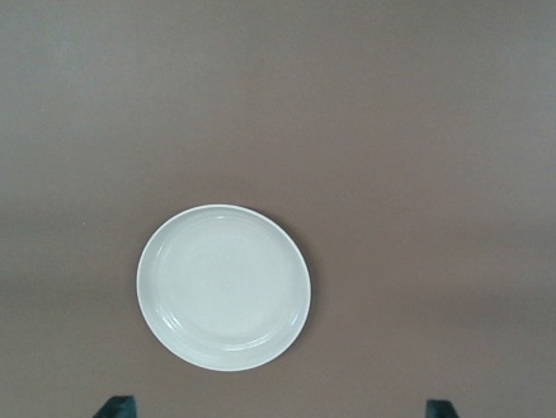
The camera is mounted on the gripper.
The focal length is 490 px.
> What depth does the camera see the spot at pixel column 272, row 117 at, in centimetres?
roughly 54 centimetres
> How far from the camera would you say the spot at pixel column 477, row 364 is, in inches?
roughly 22 inches
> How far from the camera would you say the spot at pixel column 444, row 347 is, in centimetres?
roughly 57 centimetres
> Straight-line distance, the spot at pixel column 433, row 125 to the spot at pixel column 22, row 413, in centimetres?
roughly 63 centimetres
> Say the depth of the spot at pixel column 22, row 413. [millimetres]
roughly 649 millimetres
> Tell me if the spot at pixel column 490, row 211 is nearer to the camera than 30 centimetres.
nope
